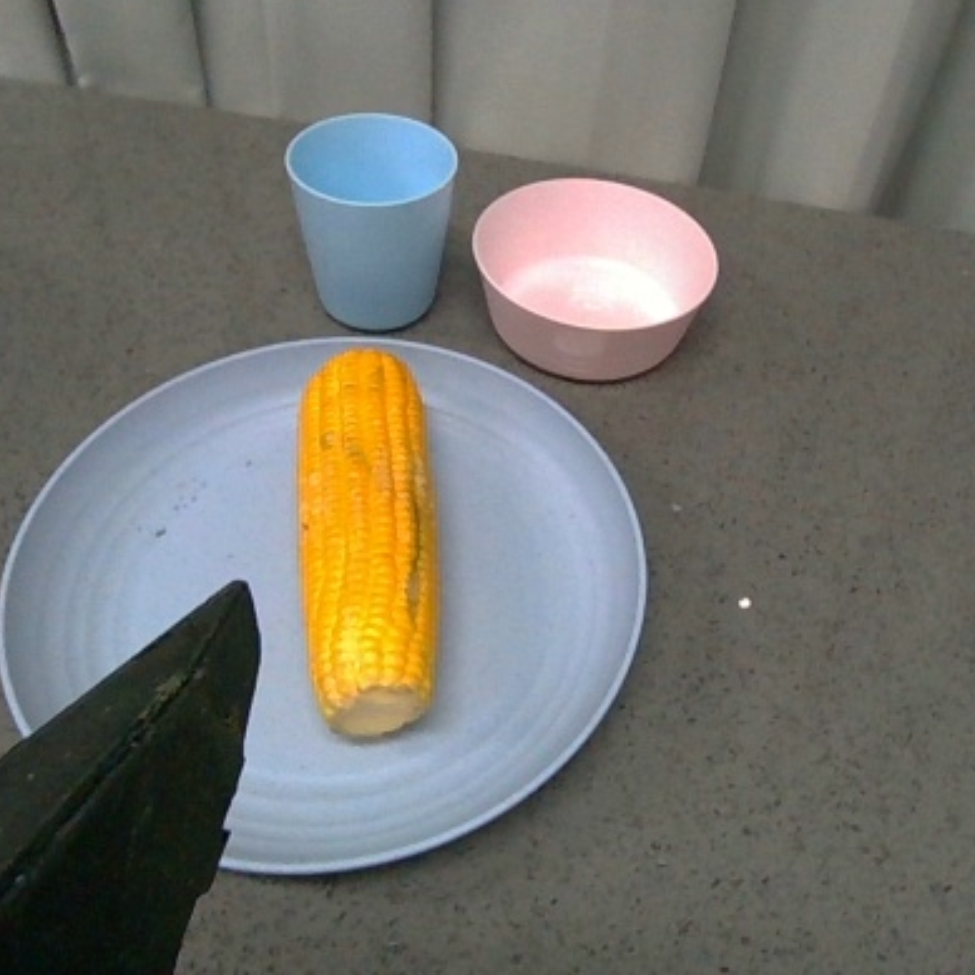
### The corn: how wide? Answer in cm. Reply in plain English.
I'd say 4.6 cm.

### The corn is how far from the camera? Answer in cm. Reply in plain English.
The depth is 34.7 cm.

